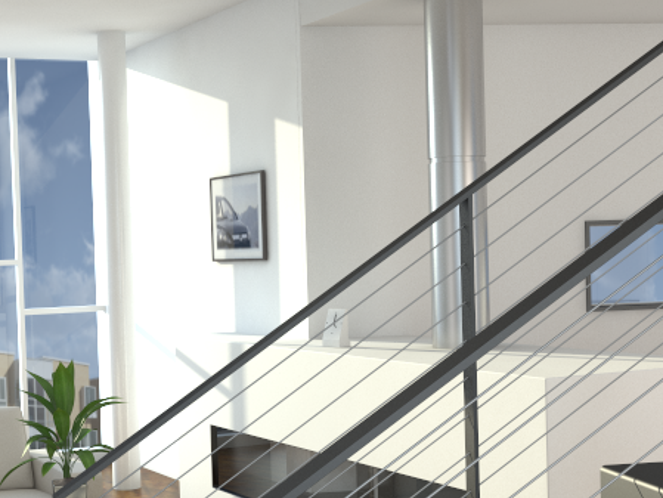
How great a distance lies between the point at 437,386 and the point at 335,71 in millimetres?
4463

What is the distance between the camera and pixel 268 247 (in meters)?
6.04

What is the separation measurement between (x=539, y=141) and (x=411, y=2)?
120 inches

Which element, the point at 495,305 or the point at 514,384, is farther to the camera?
the point at 495,305

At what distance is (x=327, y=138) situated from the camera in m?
5.75

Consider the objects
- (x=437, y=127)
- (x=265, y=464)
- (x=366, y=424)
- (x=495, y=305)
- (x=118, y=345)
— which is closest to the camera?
(x=366, y=424)

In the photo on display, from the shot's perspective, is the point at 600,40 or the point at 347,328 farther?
the point at 600,40

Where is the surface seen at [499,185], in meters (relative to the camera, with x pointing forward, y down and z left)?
(5.93, -0.28, -0.74)

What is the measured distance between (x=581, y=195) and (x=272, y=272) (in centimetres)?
142

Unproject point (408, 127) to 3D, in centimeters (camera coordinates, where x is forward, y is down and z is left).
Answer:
(583, -53, -33)

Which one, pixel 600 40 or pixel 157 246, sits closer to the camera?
pixel 600 40

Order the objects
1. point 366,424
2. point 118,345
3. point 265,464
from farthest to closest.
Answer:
point 118,345, point 265,464, point 366,424

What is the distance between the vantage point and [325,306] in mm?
5740

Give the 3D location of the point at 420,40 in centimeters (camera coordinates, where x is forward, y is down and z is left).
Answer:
(585, -91, -38)

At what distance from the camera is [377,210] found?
580cm

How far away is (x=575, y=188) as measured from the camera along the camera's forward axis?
6.01 metres

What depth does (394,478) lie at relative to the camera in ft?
15.0

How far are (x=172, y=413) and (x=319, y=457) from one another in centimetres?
84

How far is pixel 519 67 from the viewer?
595cm

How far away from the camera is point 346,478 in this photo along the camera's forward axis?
4.89 metres

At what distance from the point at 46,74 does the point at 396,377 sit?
13.0 ft

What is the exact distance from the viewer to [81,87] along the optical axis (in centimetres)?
779

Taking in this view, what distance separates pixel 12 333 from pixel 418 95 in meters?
3.06
